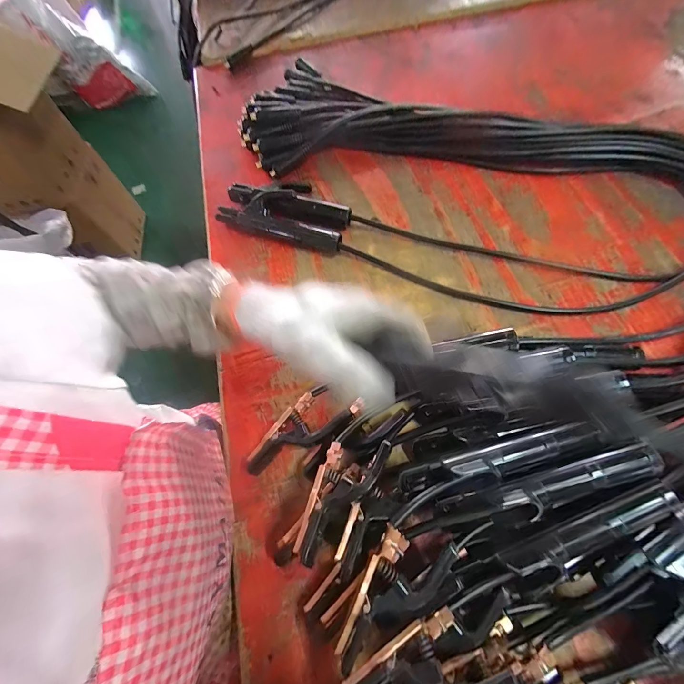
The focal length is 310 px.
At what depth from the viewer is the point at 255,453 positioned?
0.327 metres

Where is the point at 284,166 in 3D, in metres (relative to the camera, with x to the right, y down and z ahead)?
(-0.096, -0.290, 0.515)

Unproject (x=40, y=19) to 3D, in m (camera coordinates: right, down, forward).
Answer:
(-1.539, -1.646, 1.589)

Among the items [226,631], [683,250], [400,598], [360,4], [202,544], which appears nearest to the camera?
[202,544]

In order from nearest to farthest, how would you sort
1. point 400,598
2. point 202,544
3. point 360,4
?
point 202,544 → point 400,598 → point 360,4

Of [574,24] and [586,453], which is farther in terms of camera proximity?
[574,24]

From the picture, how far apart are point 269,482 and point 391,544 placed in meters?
0.140

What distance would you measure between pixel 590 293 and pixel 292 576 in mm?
482

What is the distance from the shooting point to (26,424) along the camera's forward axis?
143 millimetres

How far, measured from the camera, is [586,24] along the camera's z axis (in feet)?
2.048

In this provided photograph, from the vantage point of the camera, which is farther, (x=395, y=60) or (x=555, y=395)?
(x=395, y=60)

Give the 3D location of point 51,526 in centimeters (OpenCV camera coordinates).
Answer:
(-13.6, 8.6, 14.5)

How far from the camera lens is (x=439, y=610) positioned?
0.247 meters

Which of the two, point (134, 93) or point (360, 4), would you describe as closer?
point (360, 4)

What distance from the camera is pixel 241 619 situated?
0.933 feet

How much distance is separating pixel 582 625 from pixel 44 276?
490 mm

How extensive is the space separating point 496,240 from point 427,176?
0.160m

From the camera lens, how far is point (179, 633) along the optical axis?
0.620 ft

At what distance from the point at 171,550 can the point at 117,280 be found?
21.6cm

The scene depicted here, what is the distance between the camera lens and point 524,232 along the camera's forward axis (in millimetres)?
451

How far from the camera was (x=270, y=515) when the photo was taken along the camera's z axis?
12.53 inches

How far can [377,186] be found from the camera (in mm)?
504

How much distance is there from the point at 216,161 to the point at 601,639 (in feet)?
2.626
